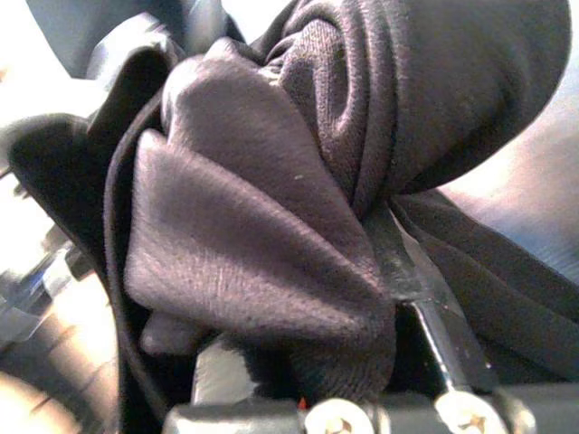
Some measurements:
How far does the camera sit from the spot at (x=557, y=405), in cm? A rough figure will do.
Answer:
6 cm.
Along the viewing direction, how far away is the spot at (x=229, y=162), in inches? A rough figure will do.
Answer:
2 in.
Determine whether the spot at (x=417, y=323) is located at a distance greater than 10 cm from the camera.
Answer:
No.
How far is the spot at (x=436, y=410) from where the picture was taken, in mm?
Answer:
55 mm.
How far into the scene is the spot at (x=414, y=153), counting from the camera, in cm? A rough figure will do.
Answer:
6 cm.
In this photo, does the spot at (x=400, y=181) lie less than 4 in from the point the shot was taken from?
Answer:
Yes.
